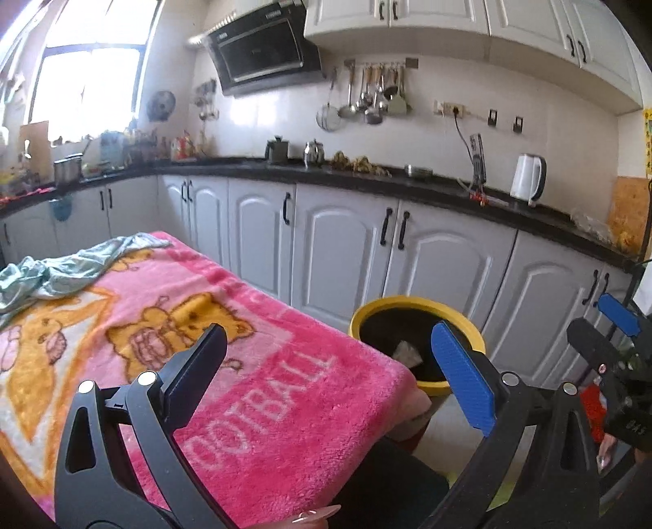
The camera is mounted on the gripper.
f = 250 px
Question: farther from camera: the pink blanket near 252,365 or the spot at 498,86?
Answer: The spot at 498,86

